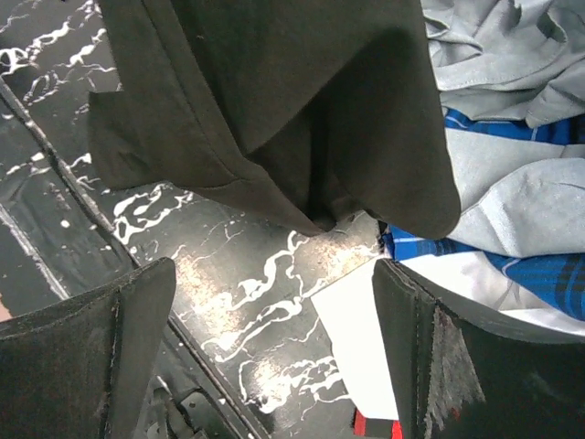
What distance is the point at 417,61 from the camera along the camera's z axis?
0.367 ft

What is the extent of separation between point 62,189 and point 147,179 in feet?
0.29

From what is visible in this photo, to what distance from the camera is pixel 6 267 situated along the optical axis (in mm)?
364

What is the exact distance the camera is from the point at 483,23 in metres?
0.37

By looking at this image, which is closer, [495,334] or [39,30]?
[495,334]

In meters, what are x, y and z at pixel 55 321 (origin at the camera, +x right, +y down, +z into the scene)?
(-0.051, 0.021, 0.076)

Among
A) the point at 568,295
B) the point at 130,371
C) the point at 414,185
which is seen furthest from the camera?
the point at 568,295

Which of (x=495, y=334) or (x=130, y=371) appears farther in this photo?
(x=130, y=371)

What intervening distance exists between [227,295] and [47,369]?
0.31 meters

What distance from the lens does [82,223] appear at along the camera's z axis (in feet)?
1.23

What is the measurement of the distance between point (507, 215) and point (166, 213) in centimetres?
32.9

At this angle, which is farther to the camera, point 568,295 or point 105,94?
point 105,94

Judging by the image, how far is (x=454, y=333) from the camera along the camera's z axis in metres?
0.08

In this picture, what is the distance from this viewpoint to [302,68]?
0.12 m

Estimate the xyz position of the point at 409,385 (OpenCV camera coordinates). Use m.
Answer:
(0.036, 0.050, 0.109)

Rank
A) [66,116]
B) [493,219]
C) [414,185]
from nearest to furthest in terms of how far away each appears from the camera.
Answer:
[414,185] → [493,219] → [66,116]

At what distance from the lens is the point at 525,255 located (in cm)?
31.4

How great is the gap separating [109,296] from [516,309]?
13.76 inches

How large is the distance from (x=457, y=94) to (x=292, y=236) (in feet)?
0.75

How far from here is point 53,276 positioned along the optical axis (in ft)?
1.20

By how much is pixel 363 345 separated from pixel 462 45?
0.33 m

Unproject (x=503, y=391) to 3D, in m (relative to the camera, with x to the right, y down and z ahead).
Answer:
(0.039, 0.031, 0.066)

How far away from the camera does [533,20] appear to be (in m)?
0.34
